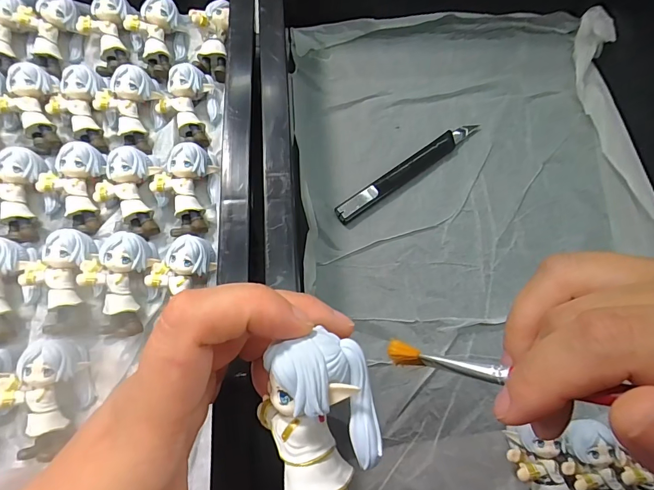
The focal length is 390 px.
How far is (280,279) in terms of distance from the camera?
0.199 m

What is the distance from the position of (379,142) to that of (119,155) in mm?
196

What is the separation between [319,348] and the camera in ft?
0.385

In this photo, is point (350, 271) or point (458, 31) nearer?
point (350, 271)

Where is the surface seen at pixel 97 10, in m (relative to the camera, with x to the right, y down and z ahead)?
(-0.170, -0.175, 0.293)

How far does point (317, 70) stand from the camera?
34.5cm

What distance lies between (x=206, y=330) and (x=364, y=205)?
8.33 inches

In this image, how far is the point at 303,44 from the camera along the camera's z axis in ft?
1.146

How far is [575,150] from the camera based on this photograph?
330mm

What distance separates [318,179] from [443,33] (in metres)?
0.187

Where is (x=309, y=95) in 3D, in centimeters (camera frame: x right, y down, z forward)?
(-1.5, -12.7, 33.4)

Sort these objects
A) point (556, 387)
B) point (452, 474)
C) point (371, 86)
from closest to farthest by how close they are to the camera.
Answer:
point (556, 387)
point (452, 474)
point (371, 86)

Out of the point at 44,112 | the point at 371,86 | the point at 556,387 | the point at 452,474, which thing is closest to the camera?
the point at 556,387

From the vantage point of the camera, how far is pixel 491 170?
32.4 centimetres

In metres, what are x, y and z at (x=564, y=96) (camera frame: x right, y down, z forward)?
(0.207, -0.130, 0.344)

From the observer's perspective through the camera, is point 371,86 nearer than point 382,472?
No

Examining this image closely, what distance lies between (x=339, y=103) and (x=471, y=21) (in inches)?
5.68

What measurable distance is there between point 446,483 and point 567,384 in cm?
18.6

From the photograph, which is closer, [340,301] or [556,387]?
[556,387]

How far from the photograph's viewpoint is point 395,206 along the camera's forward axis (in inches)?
12.23

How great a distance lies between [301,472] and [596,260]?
11.1cm

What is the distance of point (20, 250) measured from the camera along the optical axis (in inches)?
9.64

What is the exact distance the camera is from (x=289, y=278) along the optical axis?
0.654ft
